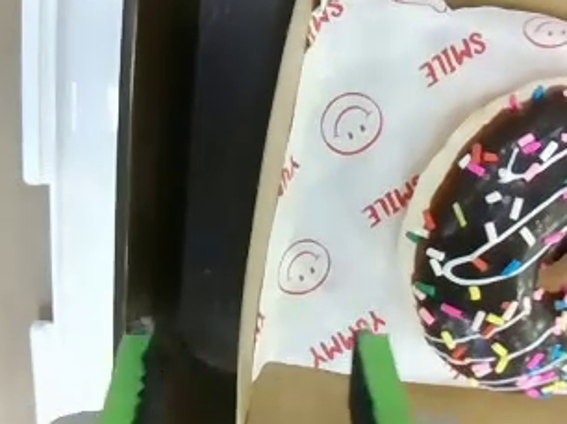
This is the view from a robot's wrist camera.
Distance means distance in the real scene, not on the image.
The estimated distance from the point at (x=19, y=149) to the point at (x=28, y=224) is 5.2 cm.
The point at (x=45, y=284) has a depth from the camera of 42.9 cm.
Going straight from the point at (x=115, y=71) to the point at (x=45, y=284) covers 15.6 cm.
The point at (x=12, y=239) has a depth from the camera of 41.3 cm.
